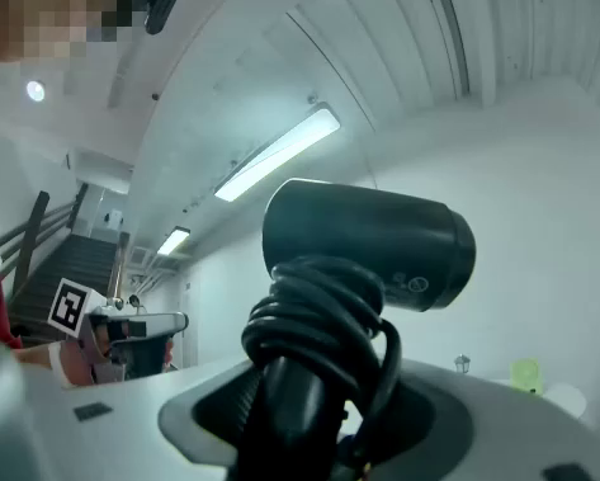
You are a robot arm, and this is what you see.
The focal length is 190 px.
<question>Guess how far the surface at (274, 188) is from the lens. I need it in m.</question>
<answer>Depth: 2.225 m.</answer>
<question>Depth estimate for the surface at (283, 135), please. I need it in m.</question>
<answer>Its depth is about 1.114 m.</answer>
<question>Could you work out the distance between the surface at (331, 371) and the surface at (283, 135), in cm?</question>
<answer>About 126.8 cm apart.</answer>
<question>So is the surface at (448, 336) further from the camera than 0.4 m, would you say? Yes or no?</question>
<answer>Yes</answer>
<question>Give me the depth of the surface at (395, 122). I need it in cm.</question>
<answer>Approximately 137.5 cm.</answer>
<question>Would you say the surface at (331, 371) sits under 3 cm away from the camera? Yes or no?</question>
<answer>No</answer>
